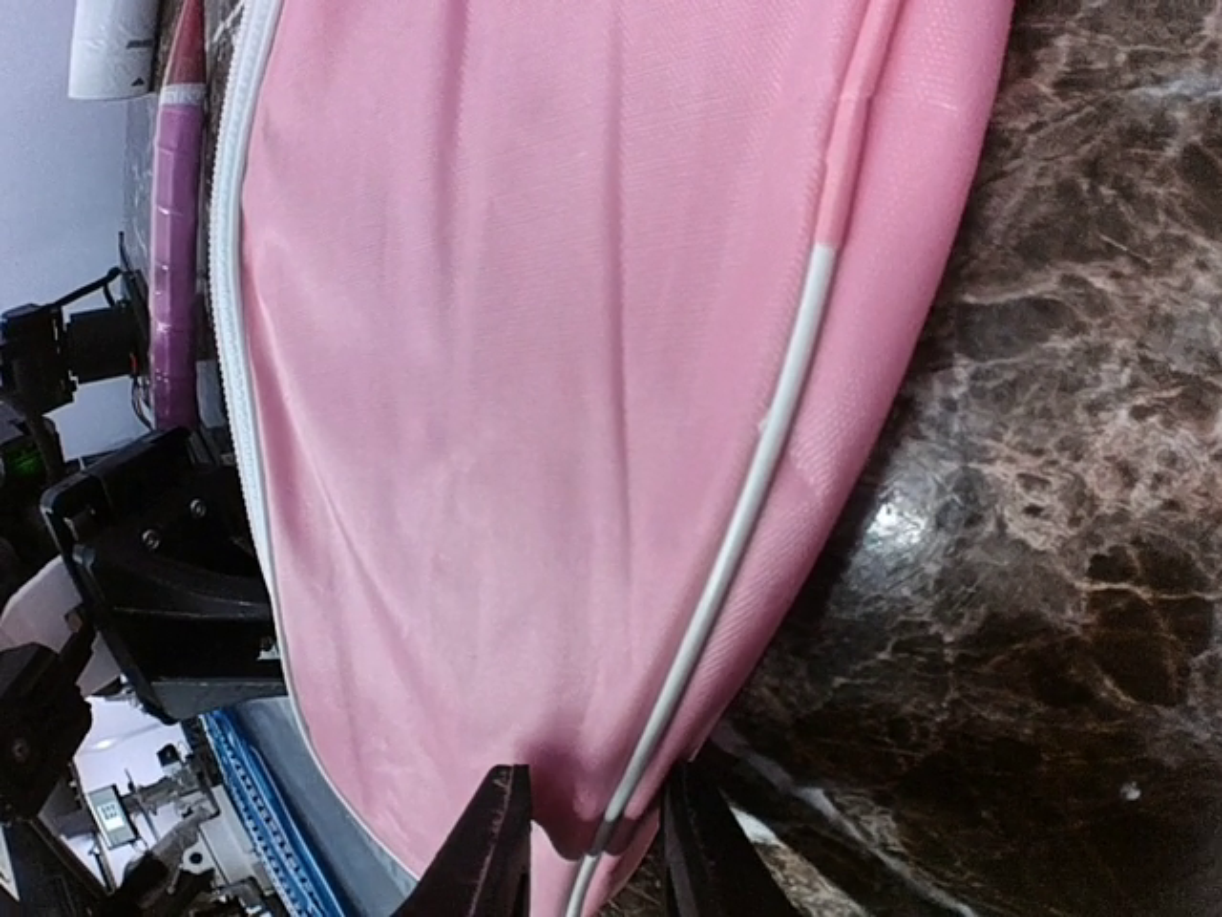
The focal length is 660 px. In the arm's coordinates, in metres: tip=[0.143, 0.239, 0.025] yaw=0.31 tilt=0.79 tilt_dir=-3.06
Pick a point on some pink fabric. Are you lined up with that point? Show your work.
Pink fabric: pixel (527, 218)
Going straight down, the gripper lands at: (595, 792)
Error right in the picture ~ -0.013 m
Error up in the picture ~ 0.084 m
Picture right, in the arm's axes = (cos(yaw), sin(yaw)) = (cos(0.31), sin(0.31)) = (0.952, 0.305)
Picture up, in the arm's axes = (-sin(yaw), cos(yaw)) = (-0.305, 0.952)
Move = error right * picture right + error up * picture up = -0.013 * (0.952, 0.305) + 0.084 * (-0.305, 0.952) = (-0.038, 0.076) m
New position = tip + move = (0.143, 0.239) + (-0.038, 0.076) = (0.105, 0.315) m
Length of the move = sqrt((-0.038)**2 + 0.076**2) = 0.085 m
Lined up (within 0.02 m)? 0.085 >= 0.02, so no
